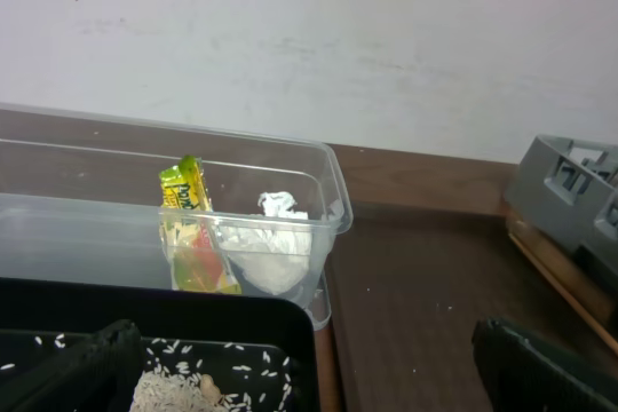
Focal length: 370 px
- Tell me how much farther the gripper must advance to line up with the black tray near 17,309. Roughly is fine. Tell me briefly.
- Around 120mm to go.
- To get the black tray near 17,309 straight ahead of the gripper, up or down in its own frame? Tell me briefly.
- It's down in the gripper's frame.
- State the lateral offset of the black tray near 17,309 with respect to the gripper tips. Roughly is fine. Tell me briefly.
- Looks like 193mm to the left.
